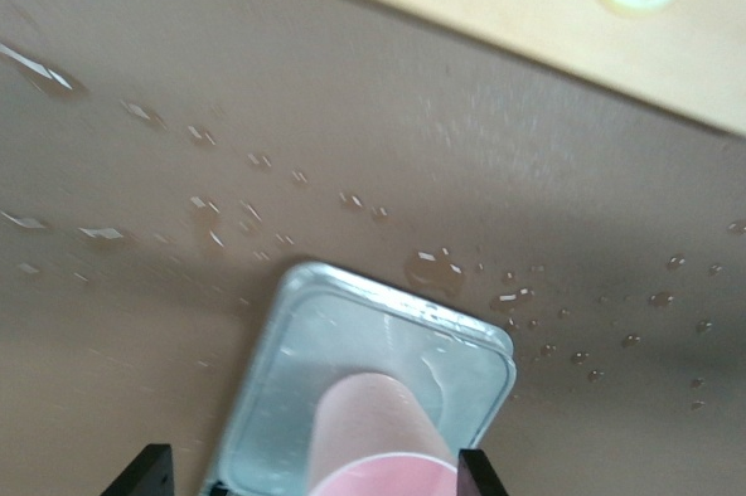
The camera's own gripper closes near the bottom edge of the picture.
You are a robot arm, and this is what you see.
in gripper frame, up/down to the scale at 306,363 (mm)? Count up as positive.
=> 14
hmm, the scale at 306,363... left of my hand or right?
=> left
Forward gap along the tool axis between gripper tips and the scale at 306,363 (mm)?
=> 105
